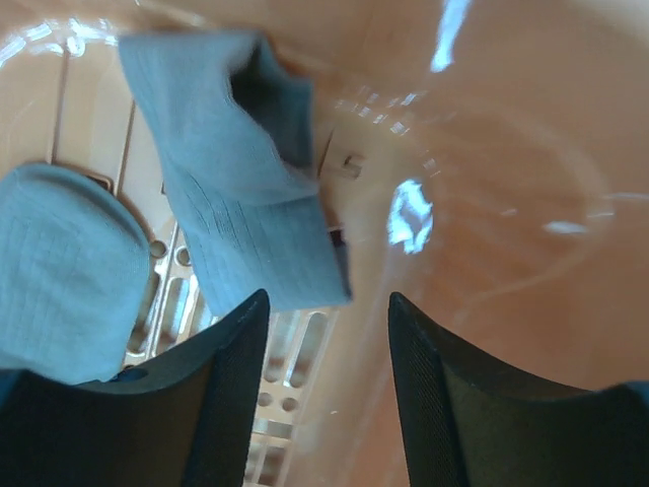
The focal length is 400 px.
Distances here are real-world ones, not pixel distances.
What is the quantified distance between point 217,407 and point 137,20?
17.1cm

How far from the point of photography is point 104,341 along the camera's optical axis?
0.719ft

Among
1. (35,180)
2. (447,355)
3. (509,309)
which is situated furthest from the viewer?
(35,180)

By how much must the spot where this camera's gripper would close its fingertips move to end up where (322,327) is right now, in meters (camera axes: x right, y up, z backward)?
(-0.004, -0.028, -0.088)

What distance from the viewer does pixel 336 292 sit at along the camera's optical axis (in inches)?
7.25

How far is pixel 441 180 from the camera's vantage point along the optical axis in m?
0.22

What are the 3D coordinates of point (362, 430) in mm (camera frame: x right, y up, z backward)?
(21, -122, -261)

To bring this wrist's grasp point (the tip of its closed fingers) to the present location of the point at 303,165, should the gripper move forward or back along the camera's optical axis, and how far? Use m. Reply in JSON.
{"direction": "forward", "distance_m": 0.040}

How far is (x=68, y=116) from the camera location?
0.19m

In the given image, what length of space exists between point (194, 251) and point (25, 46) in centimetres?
11.7

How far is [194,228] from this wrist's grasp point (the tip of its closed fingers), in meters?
0.07

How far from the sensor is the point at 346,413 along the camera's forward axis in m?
0.26

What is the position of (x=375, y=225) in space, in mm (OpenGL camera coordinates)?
(24, 11, -219)

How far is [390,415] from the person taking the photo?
0.24 m

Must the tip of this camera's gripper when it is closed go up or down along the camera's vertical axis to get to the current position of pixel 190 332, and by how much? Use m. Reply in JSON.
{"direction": "down", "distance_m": 0.030}

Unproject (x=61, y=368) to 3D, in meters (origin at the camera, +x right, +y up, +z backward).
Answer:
(-0.151, -0.068, -0.219)

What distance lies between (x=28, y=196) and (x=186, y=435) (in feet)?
0.59

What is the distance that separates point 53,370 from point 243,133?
190 mm

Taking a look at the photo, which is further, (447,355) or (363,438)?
(363,438)

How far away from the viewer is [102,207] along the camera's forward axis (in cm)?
19.5

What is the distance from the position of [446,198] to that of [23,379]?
20.9 cm

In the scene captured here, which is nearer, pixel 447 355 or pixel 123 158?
pixel 447 355

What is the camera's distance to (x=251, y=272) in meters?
0.18

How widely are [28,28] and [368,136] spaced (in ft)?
0.52

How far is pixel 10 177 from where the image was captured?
18.7cm

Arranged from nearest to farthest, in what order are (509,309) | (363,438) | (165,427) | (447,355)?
(165,427) → (447,355) → (509,309) → (363,438)

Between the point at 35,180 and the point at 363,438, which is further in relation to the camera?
the point at 363,438
